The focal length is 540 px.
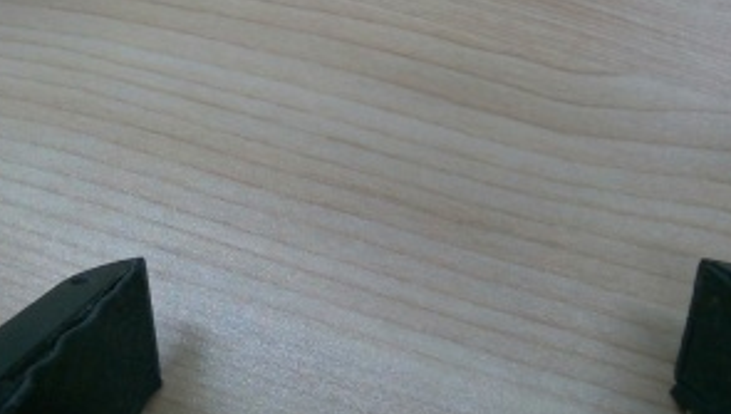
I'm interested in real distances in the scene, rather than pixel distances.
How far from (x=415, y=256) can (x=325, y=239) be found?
0.059ft

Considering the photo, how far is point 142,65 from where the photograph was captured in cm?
13.1

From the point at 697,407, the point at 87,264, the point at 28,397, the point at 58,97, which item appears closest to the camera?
the point at 28,397

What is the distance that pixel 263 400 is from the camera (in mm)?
91

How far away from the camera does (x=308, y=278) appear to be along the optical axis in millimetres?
102

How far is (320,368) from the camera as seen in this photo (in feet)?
0.306

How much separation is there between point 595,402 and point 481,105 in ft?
0.220

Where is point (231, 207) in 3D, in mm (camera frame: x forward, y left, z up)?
(110, 27, 0)

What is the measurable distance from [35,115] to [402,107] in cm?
8.3

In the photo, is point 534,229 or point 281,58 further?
point 281,58

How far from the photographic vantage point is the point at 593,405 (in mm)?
90

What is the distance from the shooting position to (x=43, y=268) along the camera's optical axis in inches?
4.08

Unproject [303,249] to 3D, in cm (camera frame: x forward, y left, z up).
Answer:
(10.5, 1.2, -0.8)

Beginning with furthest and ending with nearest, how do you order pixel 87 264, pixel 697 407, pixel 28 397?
pixel 87 264, pixel 697 407, pixel 28 397

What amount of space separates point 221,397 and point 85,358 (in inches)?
1.20

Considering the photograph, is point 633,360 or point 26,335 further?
point 633,360

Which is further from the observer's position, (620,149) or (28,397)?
(620,149)

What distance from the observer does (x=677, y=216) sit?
0.354ft

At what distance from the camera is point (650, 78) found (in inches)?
5.01

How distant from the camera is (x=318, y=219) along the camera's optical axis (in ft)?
0.357

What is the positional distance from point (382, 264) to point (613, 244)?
0.149 ft

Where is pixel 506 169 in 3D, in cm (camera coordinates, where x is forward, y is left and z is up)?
(11.4, -3.0, 0.8)
